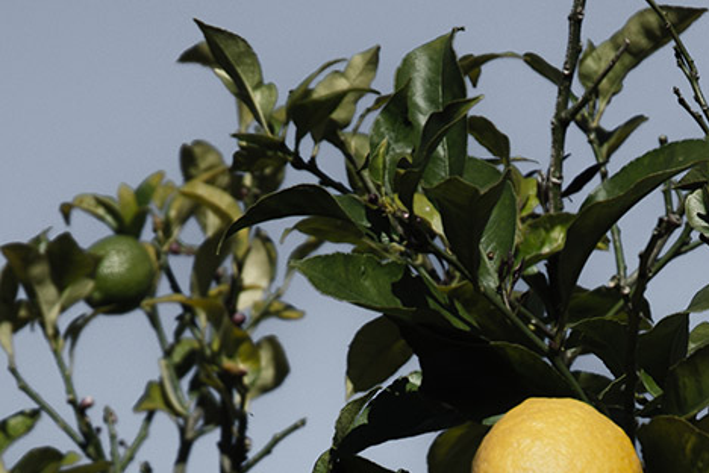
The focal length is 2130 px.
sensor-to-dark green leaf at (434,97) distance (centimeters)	87.5
